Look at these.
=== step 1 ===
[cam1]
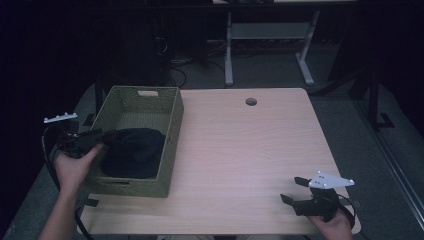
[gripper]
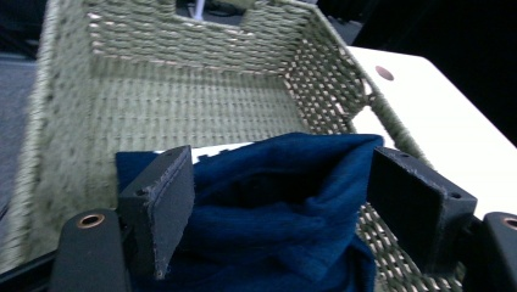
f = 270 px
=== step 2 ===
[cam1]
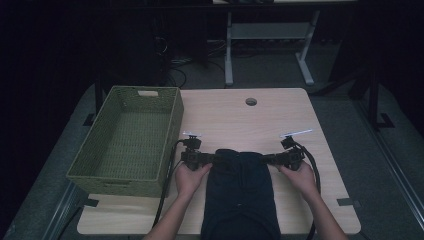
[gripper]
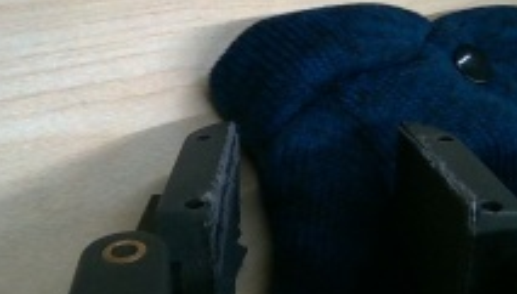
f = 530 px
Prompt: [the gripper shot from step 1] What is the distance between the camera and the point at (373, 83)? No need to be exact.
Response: 26 cm.

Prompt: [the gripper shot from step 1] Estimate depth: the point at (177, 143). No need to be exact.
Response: 28 cm.

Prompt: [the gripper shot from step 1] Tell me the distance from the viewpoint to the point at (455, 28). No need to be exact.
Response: 141 cm.

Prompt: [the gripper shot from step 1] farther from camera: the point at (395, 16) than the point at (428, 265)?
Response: Yes.

